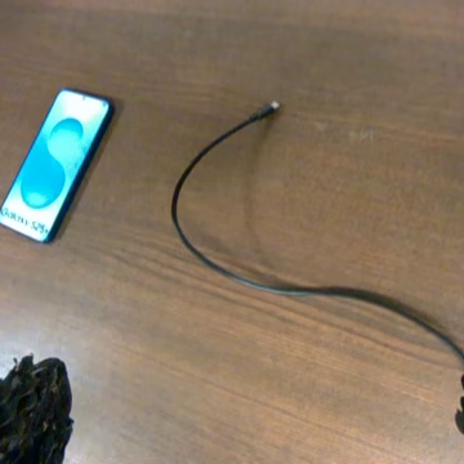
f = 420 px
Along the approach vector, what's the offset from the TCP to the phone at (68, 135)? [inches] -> about 14.3 inches
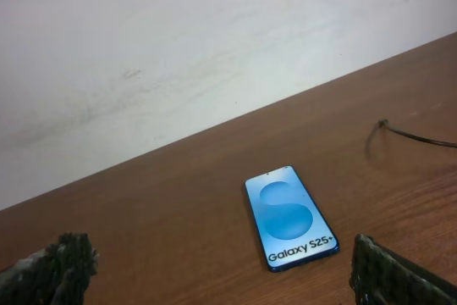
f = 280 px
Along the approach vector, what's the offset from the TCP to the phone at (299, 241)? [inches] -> about 5.9 inches
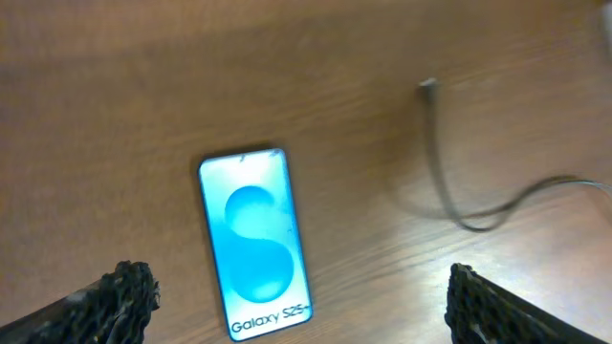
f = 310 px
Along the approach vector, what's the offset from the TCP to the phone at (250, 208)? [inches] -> about 6.3 inches
